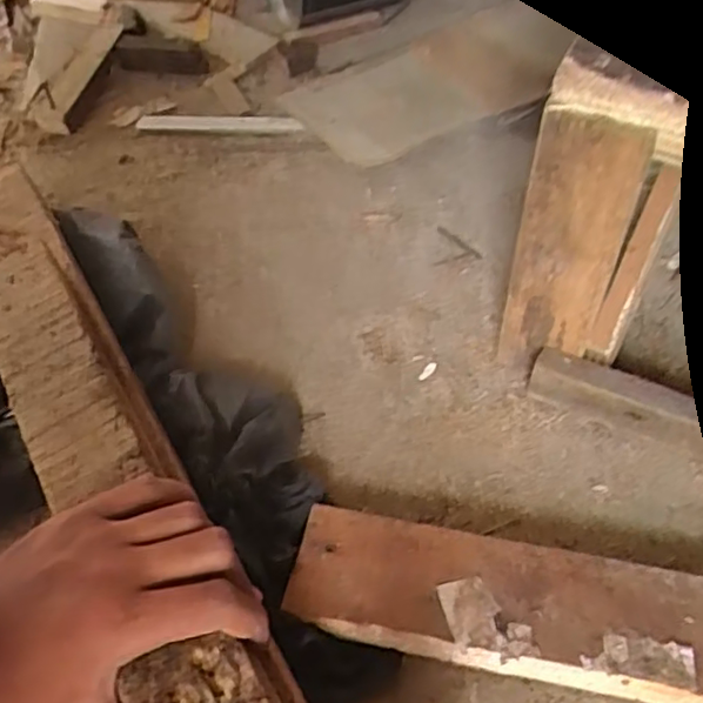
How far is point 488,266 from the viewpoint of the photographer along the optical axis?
557mm

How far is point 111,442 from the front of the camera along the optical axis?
1.229ft

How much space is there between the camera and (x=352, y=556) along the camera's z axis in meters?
0.39

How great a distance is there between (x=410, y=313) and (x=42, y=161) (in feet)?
1.18

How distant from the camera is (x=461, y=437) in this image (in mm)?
466

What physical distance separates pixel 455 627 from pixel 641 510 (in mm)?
143

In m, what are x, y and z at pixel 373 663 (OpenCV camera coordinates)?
(0.011, 0.161, 0.377)

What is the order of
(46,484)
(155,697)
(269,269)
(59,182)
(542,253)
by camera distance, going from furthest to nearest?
1. (59,182)
2. (269,269)
3. (542,253)
4. (46,484)
5. (155,697)

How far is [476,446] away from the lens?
46.2 centimetres

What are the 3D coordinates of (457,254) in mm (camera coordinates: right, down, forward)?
(82, -75, 564)

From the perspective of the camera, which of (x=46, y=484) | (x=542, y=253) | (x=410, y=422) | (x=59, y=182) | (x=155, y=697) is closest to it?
(x=155, y=697)

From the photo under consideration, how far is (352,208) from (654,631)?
37.9 cm

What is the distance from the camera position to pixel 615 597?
1.232ft

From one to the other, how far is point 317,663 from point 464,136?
456 millimetres

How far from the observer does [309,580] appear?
15.24 inches

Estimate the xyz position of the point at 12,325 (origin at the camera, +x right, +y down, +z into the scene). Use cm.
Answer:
(-19.7, -1.5, 42.6)

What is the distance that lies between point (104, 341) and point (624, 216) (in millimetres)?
309

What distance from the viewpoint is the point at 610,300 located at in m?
0.45

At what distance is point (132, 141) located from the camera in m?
0.66

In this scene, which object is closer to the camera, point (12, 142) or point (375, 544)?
point (375, 544)

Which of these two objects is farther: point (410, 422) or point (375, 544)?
point (410, 422)

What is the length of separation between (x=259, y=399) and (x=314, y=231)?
19.0cm

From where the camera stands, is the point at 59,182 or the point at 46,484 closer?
the point at 46,484
